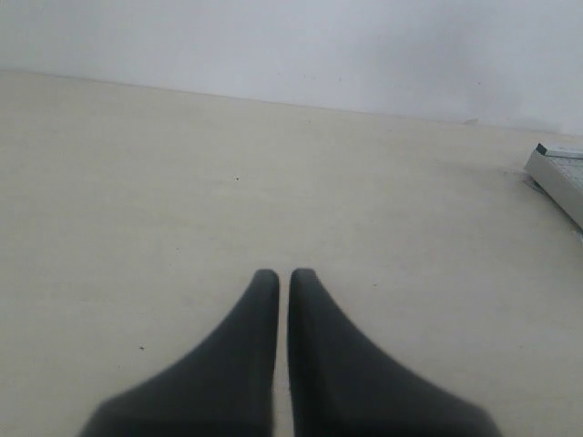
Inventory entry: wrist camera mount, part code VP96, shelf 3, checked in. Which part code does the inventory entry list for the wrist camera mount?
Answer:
VP96
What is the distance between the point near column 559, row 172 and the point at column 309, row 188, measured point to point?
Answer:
11.9 inches
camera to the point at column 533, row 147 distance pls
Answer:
26.7 inches
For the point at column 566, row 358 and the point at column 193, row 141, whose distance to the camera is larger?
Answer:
the point at column 193, row 141
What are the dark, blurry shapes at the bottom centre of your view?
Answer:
They are the two fingers of my gripper.
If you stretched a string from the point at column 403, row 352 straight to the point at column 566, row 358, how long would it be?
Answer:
5.0 inches
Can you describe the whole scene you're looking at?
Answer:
I see a mostly bare, pale beige surface with a few tiny dark specks, and a plain whitish wall behind it. A grey object is partly in view at the right edge. Two dark, blurry gripper fingers reach up from the bottom of the view.
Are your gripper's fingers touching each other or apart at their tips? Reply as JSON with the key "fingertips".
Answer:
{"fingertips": "apart"}
